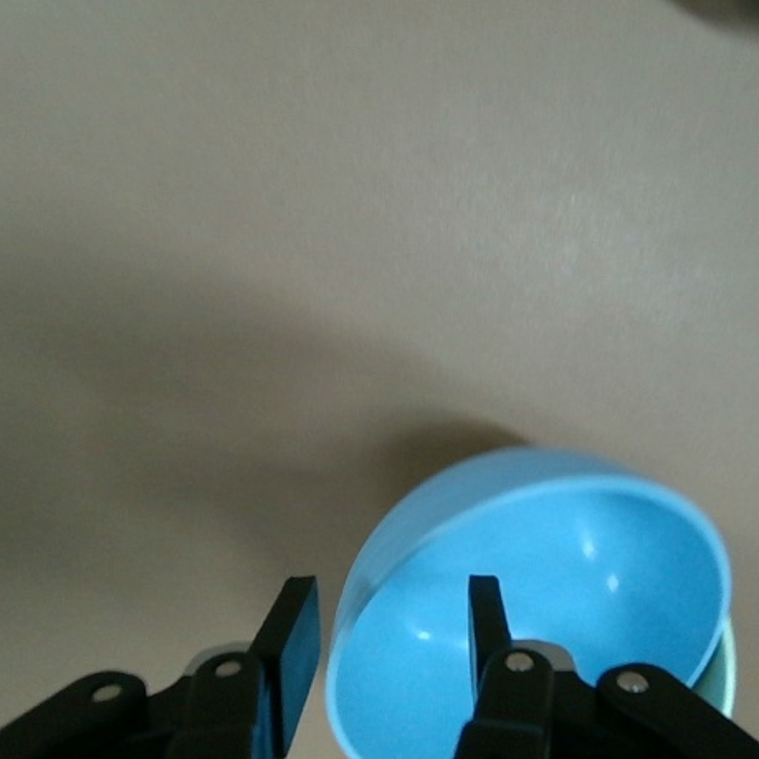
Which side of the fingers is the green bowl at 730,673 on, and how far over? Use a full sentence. Centering the tool tip on the green bowl at 730,673 calls for a sideways translation of 12.0 cm to the right.
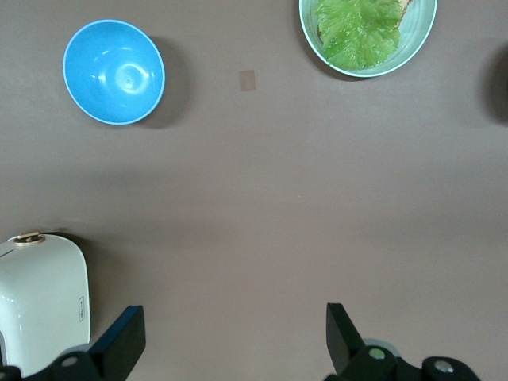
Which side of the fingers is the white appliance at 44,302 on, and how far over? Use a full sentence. Centering the tool tip on the white appliance at 44,302 calls for a sideways translation of 27.2 cm to the left.
